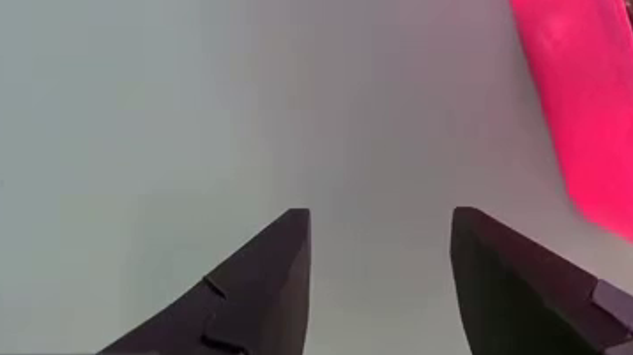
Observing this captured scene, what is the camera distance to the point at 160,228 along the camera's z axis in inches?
7.57

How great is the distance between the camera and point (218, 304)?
0.069 m

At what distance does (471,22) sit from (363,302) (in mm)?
105

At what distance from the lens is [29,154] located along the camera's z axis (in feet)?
0.623

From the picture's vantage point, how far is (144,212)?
0.192m

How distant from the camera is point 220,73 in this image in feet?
0.634

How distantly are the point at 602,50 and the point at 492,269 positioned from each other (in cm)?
9.1

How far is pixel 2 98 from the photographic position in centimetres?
18.9

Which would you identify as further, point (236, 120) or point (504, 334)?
point (236, 120)

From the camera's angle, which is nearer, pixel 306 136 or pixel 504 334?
pixel 504 334

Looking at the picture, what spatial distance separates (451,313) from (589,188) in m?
0.063

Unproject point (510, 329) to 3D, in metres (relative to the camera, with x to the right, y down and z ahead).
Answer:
(0.027, 0.021, 0.081)

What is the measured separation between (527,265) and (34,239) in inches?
6.45

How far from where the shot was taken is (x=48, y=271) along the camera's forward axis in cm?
19.1

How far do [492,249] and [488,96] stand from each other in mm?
125

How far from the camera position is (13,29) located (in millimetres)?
190

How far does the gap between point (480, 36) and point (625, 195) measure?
7.5cm

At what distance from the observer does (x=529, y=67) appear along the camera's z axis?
7.85 inches

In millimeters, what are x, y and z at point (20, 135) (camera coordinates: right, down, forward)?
(-96, -14, 190)

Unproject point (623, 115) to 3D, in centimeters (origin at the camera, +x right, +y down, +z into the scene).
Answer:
(8.0, -1.6, 14.5)

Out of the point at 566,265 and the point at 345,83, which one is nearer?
the point at 566,265
